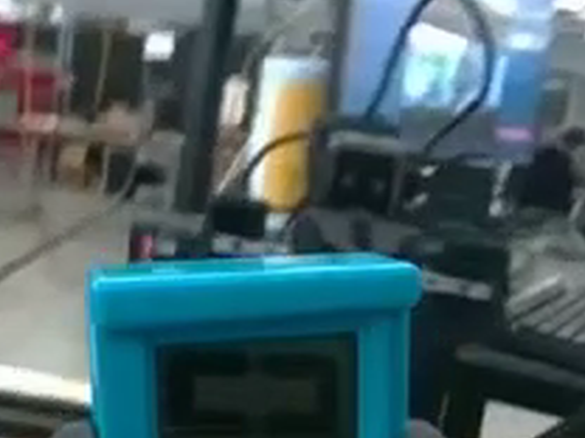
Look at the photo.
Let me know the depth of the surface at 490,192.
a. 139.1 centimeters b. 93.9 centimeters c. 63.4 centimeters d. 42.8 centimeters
a. 139.1 centimeters
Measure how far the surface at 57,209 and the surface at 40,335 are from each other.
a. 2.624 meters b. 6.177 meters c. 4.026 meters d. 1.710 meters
d. 1.710 meters
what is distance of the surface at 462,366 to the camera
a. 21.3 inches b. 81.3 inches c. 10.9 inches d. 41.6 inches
d. 41.6 inches
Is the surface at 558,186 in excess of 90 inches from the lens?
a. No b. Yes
b. Yes
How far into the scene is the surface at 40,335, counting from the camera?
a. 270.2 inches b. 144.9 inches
b. 144.9 inches
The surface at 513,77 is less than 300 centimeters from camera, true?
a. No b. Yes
b. Yes
